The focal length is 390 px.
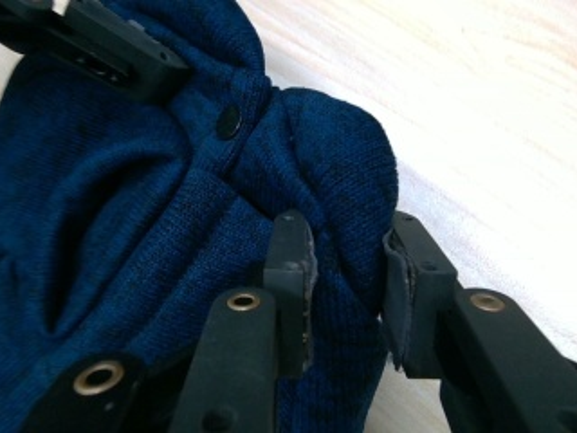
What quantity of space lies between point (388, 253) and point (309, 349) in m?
0.027

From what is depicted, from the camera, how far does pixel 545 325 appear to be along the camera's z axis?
0.138m

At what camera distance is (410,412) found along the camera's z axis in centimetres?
13.7

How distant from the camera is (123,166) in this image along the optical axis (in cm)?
12.9

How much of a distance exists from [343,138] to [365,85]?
11.2cm

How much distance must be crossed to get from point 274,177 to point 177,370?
0.049 metres

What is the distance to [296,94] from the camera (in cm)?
10.4

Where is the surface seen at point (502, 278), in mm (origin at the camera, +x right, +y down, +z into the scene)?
(82, 24, 146)

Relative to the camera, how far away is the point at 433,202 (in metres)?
0.161

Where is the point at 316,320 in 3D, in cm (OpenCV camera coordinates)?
(0.6, 2.3, 8.8)

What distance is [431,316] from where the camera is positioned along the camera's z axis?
7.3 cm

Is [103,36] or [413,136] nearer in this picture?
[103,36]

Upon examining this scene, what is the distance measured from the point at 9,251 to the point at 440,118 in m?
0.192

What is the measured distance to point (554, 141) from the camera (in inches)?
6.31

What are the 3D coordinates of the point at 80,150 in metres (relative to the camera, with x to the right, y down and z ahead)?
(-0.072, -0.023, 0.139)

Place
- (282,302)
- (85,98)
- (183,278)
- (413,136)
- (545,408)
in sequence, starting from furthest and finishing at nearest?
1. (413,136)
2. (85,98)
3. (183,278)
4. (282,302)
5. (545,408)

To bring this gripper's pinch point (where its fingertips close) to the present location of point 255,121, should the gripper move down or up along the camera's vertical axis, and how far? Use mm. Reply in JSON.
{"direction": "up", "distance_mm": 32}

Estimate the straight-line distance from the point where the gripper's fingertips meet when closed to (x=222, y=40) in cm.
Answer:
6.6

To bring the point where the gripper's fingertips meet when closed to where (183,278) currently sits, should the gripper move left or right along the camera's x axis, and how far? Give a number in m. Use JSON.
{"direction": "left", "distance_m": 0.042}

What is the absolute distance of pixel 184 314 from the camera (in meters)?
0.100

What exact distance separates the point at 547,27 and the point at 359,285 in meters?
0.178

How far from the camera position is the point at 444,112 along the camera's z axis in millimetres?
174

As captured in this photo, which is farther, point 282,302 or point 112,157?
point 112,157

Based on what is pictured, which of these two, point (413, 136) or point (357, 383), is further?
point (413, 136)

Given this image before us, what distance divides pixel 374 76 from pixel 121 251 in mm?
139

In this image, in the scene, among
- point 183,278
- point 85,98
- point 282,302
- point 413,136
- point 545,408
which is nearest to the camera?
point 545,408

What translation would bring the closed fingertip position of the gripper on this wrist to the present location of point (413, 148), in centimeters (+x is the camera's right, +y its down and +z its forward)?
(4.1, -3.6, 5.9)
